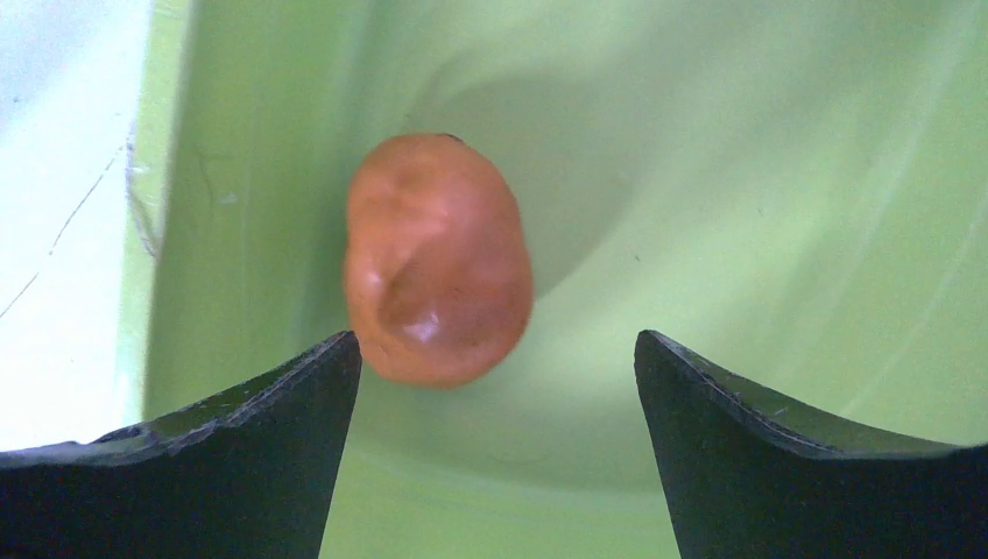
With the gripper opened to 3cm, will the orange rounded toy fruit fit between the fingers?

no

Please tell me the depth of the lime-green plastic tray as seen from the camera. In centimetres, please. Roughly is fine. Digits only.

22

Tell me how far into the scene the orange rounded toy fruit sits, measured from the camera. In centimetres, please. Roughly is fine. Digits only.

15

